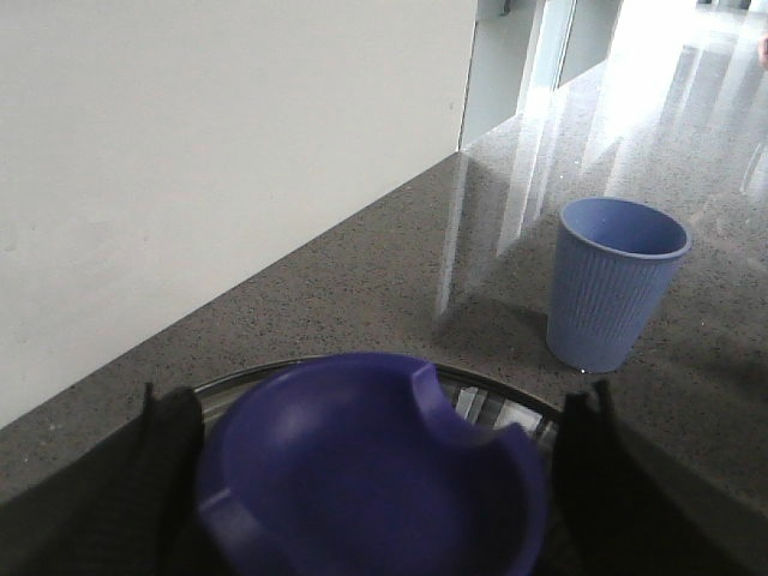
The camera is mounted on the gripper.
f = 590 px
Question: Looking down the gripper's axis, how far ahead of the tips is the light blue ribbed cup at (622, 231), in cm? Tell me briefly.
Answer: 29.9 centimeters from the fingertips.

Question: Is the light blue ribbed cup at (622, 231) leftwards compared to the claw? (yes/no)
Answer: No.

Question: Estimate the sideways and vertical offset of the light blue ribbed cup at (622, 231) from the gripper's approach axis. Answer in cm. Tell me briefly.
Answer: Move the gripper 17.1 centimeters right and 5.2 centimeters down.

